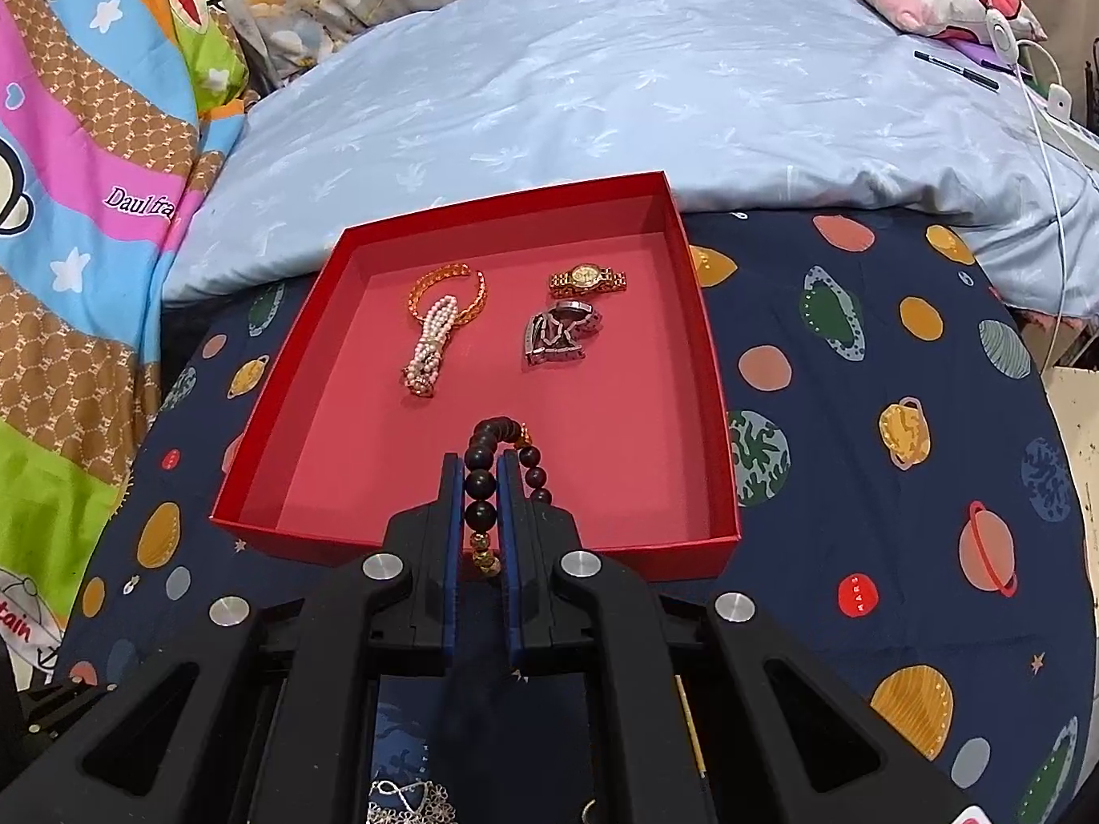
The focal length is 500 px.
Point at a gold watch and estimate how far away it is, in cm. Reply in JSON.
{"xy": [587, 277], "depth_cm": 30.3}
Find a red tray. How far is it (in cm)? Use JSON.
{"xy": [338, 451], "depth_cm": 28.8}
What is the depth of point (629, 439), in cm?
23.7
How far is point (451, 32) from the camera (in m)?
0.777
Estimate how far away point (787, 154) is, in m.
0.297
